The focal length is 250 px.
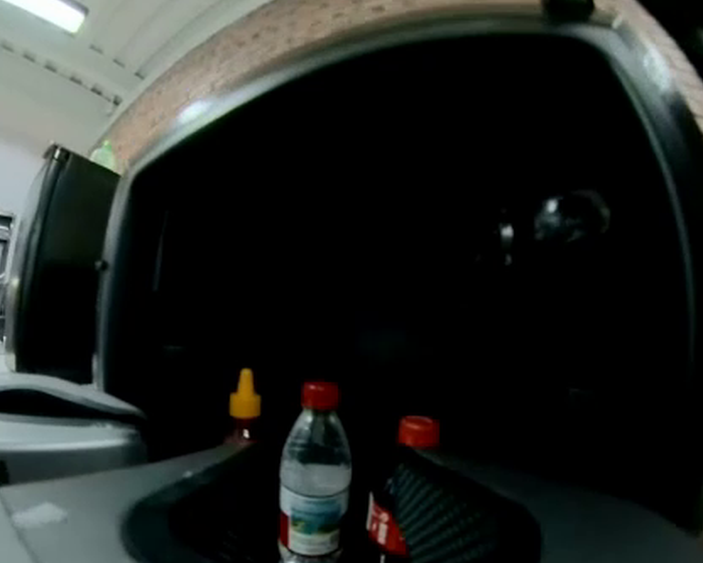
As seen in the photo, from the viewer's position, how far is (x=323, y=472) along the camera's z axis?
0.161m

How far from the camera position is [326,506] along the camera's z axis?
149mm

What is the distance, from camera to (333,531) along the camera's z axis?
0.484 ft

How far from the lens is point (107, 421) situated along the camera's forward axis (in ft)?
0.226

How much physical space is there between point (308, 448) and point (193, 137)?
0.799 feet

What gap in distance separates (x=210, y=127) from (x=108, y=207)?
21.36 inches

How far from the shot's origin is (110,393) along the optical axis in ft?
0.457

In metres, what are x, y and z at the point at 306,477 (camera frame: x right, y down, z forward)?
(-0.032, 0.149, 0.157)

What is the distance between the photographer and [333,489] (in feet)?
0.513

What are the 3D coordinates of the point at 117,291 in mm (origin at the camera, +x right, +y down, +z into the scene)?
(-188, 1, 159)

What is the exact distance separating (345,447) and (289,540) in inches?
3.84

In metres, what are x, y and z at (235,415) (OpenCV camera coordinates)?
(-0.108, 0.123, 0.202)

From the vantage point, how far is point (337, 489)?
0.517 ft

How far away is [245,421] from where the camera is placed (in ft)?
0.673

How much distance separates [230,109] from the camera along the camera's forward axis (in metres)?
0.133
